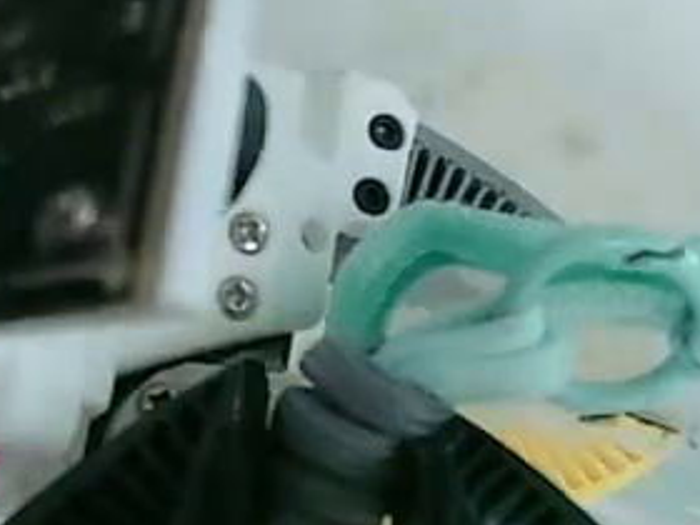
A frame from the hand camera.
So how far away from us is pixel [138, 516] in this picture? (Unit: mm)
105 millimetres, roughly.
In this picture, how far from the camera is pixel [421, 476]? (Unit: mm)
Its depth is about 118 millimetres.
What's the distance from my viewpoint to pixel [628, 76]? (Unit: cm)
The camera is 39.2 centimetres from pixel [628, 76].
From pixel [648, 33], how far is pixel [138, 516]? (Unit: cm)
Best guess: 33.5 centimetres.
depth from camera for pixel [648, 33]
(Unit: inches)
15.7 inches.
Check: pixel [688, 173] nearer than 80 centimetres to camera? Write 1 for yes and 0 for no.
1
